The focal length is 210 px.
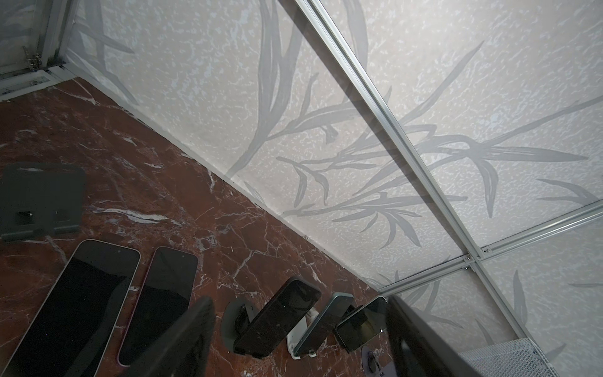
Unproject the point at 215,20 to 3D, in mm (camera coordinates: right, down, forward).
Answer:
(-155, -285, 385)

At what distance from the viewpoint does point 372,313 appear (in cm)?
53.9

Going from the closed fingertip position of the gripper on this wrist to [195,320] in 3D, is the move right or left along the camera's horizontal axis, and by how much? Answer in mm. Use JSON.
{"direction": "left", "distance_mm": 39}

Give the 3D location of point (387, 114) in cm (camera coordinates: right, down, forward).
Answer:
(18.2, -14.5, 44.5)

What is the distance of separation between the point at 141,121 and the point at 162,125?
0.168 feet

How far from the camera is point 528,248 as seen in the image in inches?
27.50

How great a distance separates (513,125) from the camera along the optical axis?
50.1cm

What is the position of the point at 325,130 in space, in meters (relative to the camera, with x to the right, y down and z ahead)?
(0.060, -0.129, 0.513)

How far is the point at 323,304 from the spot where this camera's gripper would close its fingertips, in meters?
0.56

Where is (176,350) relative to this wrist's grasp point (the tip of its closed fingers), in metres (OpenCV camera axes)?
(-0.039, -0.002, -0.027)

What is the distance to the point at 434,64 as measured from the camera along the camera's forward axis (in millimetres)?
428

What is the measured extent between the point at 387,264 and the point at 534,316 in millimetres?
412

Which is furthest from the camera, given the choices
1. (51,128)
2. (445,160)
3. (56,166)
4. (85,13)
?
(445,160)

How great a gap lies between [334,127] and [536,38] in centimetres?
40.3

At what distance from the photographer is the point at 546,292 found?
622mm

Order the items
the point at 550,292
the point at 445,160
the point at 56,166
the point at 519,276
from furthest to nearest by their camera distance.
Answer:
the point at 519,276 > the point at 550,292 > the point at 445,160 > the point at 56,166

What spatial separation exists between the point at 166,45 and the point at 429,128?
590mm

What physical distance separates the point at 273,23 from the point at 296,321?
0.49m

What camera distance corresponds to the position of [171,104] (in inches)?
18.72

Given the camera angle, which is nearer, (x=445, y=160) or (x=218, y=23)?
(x=218, y=23)

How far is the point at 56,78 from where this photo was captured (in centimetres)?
38.0

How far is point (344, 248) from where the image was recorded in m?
0.79

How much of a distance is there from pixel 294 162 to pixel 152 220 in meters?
0.33

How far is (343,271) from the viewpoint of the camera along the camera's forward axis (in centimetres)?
75.9

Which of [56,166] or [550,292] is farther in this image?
[550,292]

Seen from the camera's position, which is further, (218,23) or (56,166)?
(218,23)

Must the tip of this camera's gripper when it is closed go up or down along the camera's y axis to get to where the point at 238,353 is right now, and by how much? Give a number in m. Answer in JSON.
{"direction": "down", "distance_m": 0.190}
